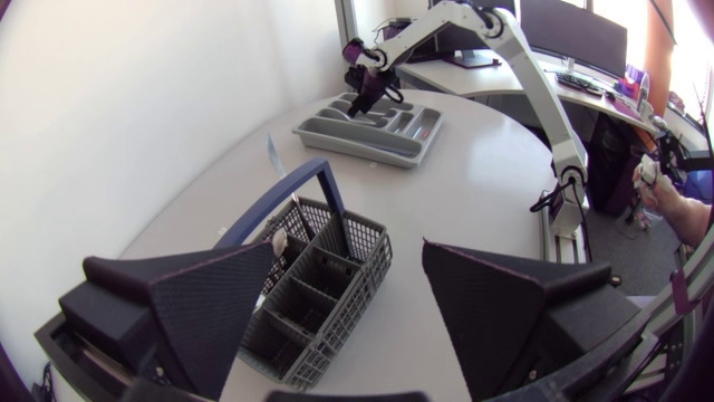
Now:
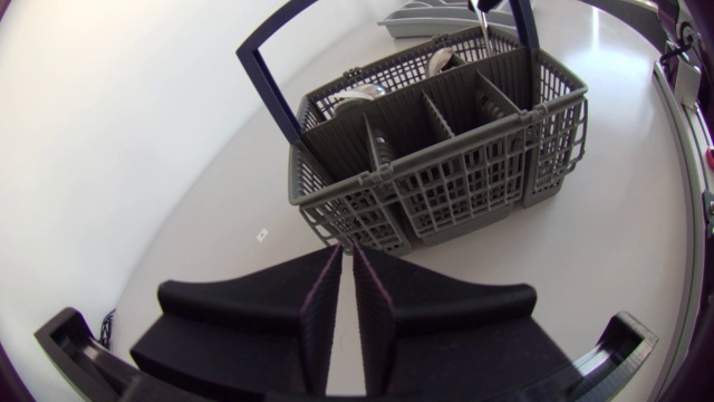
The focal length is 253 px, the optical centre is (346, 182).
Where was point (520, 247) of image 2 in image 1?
[374, 361]
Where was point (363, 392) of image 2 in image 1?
out of view
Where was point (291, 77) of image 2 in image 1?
[209, 164]
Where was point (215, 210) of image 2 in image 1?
hidden
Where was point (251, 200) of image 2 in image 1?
hidden
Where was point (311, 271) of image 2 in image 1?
on the gripper
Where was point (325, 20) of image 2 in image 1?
[247, 107]
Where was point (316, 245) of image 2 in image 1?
hidden
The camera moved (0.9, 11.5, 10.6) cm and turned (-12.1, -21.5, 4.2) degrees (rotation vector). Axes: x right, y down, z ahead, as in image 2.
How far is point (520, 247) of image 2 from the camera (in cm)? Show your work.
In image 1: (374, 361)
Lens distortion: too large to triangulate
Depth by eye ≈ 17.5 cm
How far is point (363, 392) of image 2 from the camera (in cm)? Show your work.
In image 1: out of view, so can't triangulate
Depth by eye ≈ 15.7 cm
